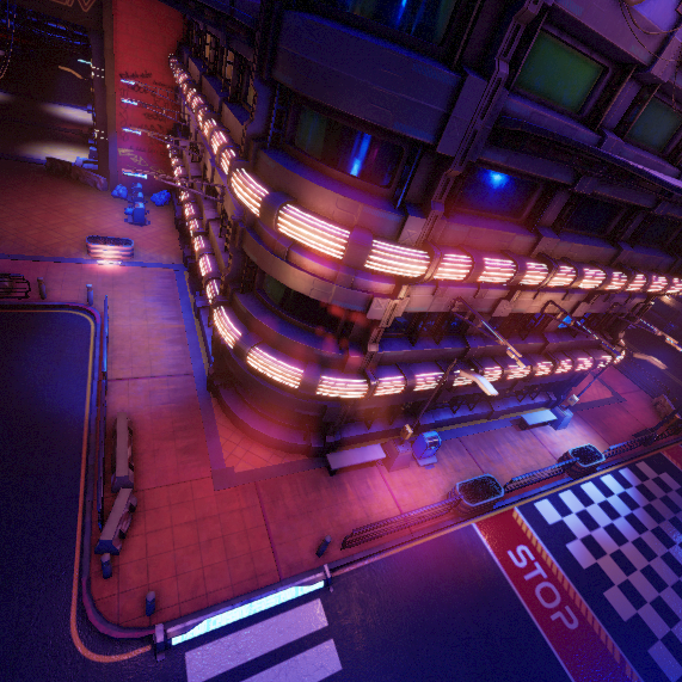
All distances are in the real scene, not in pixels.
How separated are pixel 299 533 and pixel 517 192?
12.9 meters

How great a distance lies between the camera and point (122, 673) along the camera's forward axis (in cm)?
934

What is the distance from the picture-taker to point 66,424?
13.5 meters

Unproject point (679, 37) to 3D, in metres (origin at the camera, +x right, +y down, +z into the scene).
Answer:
(8.16, -7.33, 8.94)

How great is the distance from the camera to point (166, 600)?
10.5 metres

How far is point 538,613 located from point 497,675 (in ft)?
9.40

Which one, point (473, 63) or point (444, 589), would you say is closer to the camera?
point (473, 63)

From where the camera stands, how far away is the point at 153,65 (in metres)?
23.7

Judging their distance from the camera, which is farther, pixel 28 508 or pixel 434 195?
pixel 28 508

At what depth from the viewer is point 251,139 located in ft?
33.8

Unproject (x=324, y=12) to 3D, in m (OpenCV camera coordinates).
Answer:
(-0.36, -7.20, 8.17)

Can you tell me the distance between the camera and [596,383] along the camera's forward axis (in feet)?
88.7

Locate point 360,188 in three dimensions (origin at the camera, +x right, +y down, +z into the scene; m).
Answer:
(0.49, -3.86, 9.49)

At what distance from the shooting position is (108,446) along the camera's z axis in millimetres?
13182

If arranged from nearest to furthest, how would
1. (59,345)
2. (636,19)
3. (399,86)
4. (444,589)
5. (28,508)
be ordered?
1. (399,86)
2. (636,19)
3. (28,508)
4. (444,589)
5. (59,345)

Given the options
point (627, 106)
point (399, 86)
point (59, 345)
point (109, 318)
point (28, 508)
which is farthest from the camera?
point (109, 318)

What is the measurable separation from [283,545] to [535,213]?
43.4 feet

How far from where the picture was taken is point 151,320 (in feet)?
60.5

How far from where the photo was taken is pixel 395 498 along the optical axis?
14989mm

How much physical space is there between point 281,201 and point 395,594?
40.8ft

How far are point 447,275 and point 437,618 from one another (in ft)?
35.3

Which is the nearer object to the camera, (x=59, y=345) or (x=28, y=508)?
(x=28, y=508)

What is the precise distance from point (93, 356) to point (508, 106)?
1710 centimetres
